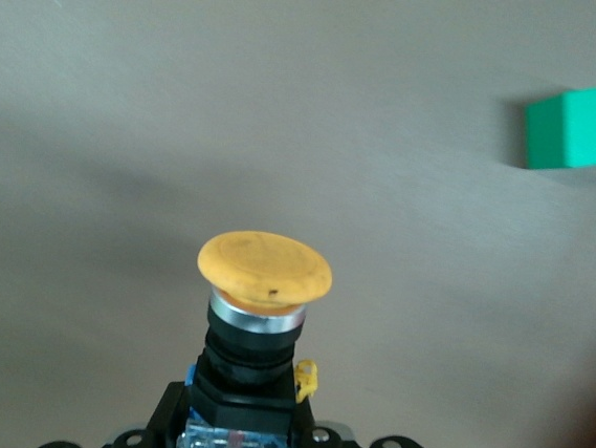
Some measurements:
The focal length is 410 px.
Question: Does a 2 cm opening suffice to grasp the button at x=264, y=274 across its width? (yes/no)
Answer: No.

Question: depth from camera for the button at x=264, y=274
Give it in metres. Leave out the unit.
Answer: 0.122

